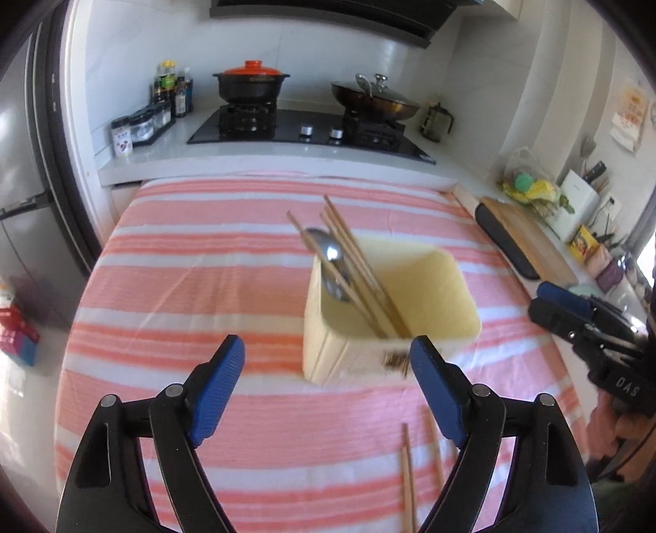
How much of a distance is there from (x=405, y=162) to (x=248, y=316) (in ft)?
1.989

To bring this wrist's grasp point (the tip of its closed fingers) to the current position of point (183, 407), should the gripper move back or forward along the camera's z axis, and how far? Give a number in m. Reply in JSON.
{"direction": "back", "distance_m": 0.066}

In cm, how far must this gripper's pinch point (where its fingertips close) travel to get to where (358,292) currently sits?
14.0

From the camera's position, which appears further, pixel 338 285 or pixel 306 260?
pixel 306 260

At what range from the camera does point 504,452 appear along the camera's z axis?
21.7 cm

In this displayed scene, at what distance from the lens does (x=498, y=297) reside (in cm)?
42.1

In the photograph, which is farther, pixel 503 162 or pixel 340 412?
pixel 503 162

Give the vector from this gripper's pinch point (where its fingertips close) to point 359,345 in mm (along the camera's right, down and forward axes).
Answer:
(25, 21, 53)

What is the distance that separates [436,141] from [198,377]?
1256mm

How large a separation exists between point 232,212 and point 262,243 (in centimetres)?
10.8

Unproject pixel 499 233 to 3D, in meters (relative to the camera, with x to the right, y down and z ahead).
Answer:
(0.436, -0.095, 0.520)

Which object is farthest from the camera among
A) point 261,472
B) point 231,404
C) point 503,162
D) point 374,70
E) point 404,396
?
point 374,70

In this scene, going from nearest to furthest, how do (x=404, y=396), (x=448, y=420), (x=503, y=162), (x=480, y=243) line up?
(x=448, y=420)
(x=404, y=396)
(x=480, y=243)
(x=503, y=162)

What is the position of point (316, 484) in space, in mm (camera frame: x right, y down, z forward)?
(-10, 217, 191)

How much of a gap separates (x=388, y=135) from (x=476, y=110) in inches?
17.28

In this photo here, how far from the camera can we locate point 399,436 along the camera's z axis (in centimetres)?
23.8

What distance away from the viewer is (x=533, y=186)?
1.962 feet

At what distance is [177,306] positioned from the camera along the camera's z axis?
29.7 cm

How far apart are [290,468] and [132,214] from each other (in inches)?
20.54

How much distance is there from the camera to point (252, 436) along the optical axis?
215mm

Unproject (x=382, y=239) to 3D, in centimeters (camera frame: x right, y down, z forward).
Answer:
(6.2, -3.5, 27.1)

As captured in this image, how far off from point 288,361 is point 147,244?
0.312 meters

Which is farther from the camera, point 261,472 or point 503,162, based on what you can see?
point 503,162

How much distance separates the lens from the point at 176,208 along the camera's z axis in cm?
43.2

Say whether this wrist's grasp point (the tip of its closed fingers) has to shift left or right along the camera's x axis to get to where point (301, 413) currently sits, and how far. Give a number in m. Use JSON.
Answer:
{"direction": "left", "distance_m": 0.026}

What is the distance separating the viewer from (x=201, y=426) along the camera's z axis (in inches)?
2.51

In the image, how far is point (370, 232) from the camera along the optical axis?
1.567ft
